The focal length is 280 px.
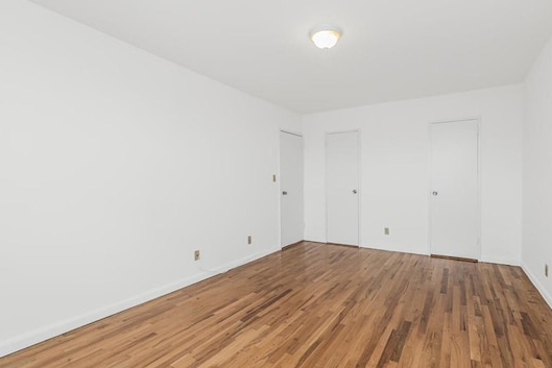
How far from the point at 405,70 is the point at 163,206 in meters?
3.12

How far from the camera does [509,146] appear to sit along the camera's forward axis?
12.1 ft

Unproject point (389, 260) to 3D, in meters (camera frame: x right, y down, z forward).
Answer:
(1.68, 1.12, 4.04)

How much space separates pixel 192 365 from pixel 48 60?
2.44 metres

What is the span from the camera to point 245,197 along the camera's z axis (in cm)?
408

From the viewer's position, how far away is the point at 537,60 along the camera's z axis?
2.86 metres

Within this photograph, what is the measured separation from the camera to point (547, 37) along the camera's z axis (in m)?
2.44

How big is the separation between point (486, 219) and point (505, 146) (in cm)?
104

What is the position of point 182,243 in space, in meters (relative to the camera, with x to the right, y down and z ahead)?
(-1.04, 0.67, 3.18)

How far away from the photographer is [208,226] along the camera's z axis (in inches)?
138

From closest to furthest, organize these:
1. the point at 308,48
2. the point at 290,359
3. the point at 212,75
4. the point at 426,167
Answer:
the point at 290,359
the point at 308,48
the point at 212,75
the point at 426,167

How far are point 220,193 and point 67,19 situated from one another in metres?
2.19

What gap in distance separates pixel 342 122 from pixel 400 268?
265 centimetres

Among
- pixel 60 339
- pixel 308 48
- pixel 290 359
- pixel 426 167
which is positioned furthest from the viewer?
pixel 426 167

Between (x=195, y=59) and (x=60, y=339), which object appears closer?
(x=60, y=339)

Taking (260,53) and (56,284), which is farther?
(260,53)

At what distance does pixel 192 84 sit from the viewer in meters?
3.32

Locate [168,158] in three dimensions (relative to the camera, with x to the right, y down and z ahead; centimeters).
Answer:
(-114, -27, 307)

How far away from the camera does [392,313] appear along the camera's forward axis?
95.8 inches

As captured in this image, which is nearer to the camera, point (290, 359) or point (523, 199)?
point (290, 359)

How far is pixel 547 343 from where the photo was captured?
74.5 inches

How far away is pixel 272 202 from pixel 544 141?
341 centimetres

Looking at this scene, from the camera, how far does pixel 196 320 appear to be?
2.43 m
